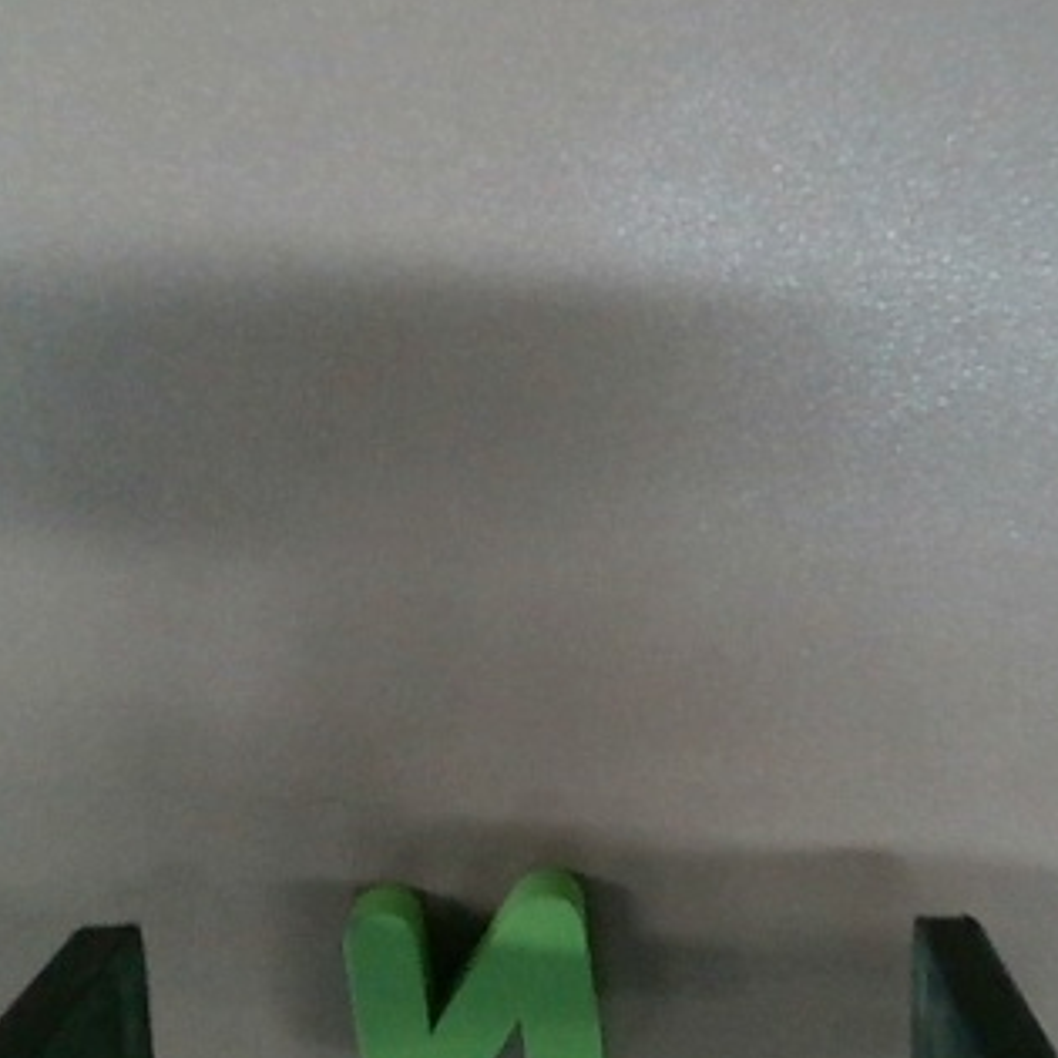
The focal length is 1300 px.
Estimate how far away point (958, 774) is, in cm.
16.1
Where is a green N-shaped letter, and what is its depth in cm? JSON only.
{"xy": [532, 975], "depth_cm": 15.7}
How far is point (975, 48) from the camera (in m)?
0.153
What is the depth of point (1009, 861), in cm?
16.2
